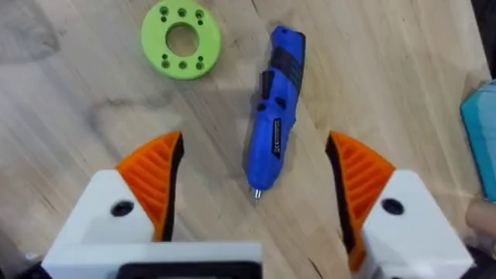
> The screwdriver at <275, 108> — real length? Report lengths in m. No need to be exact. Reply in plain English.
From one end to the other, the screwdriver at <275, 108> is roughly 0.23 metres.
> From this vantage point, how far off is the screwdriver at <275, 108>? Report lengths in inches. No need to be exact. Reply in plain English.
From the lens, the screwdriver at <275, 108> is about 13 inches away.
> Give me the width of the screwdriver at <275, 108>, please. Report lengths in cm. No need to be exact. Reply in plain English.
The span of the screwdriver at <275, 108> from edge to edge is 5 centimetres.
